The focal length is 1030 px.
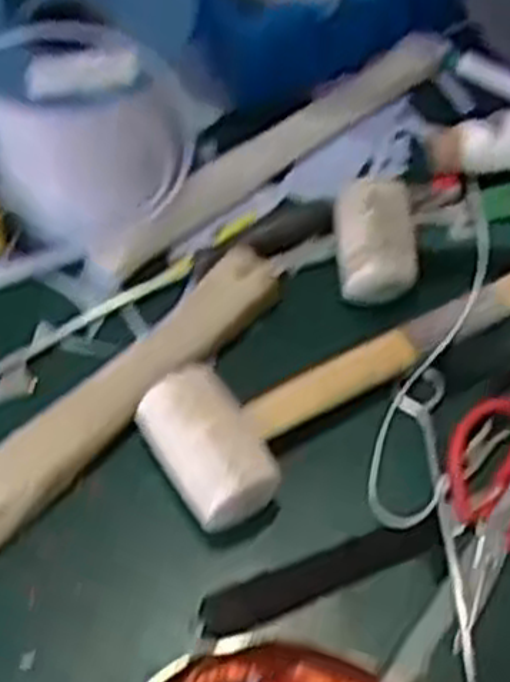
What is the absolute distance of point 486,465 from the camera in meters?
0.61

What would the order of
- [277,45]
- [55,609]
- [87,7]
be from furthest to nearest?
[277,45] → [87,7] → [55,609]

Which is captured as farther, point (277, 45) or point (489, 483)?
point (277, 45)

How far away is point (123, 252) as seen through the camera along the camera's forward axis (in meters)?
0.70

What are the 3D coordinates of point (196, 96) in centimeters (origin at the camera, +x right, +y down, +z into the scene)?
(-4.3, -17.4, 79.3)

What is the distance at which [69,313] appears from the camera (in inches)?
27.40

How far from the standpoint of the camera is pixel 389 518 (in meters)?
0.60

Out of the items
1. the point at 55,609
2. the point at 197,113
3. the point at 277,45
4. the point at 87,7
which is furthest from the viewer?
the point at 197,113

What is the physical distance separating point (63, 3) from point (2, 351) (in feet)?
0.69

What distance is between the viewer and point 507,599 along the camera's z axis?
0.60 meters

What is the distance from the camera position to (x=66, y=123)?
634 millimetres

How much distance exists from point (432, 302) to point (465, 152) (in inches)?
4.95

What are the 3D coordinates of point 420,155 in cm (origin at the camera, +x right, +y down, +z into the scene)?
(11.8, -12.8, 76.7)

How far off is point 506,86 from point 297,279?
0.24 meters

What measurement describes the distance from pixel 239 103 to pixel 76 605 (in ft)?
1.30

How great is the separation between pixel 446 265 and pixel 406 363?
0.263 feet

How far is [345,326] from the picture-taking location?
67.8 cm

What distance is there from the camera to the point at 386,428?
642 mm

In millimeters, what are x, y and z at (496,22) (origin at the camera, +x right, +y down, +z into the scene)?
(154, -198, 704)

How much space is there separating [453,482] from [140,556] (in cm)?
19.3

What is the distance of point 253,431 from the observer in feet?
1.99

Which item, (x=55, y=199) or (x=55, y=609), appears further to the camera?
(x=55, y=199)
